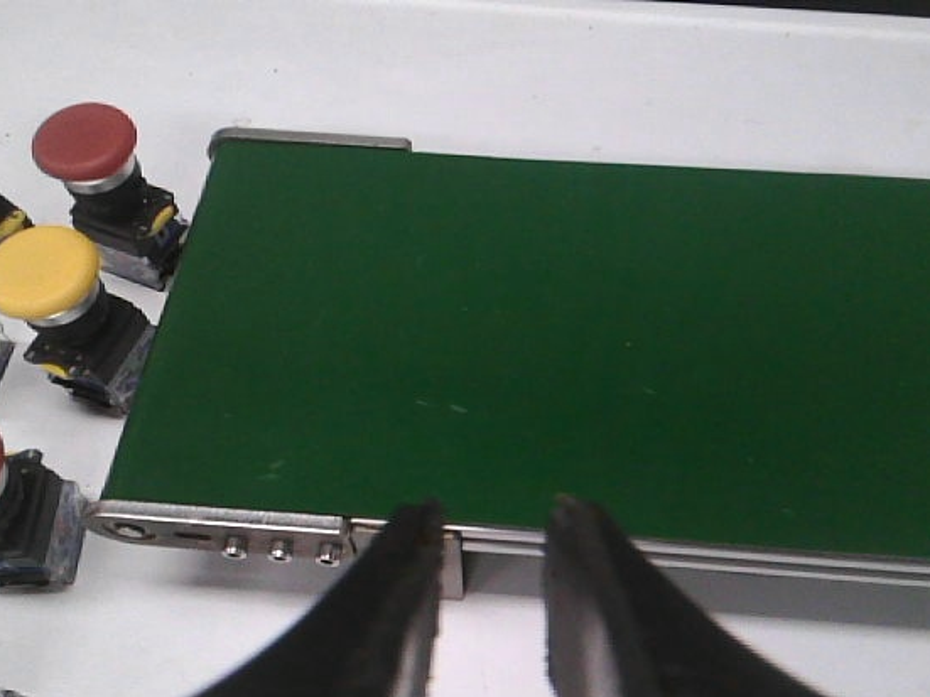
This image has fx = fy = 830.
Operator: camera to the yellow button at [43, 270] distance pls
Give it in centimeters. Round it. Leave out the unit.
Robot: 29
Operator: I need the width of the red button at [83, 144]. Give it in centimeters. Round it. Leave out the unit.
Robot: 4
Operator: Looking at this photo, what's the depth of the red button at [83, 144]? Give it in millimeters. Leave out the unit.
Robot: 316
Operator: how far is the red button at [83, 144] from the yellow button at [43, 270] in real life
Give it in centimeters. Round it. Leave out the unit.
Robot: 6
